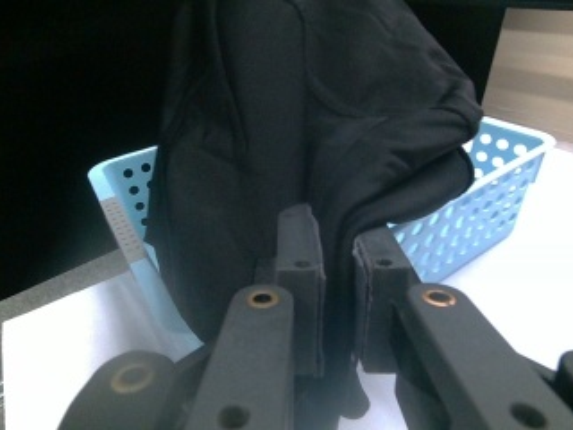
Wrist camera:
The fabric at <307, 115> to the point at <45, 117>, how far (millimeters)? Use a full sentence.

The vector from the fabric at <307, 115> to the point at <45, 117> has a length of 851 mm.

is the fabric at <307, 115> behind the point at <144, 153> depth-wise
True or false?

False

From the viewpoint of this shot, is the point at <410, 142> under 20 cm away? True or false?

True

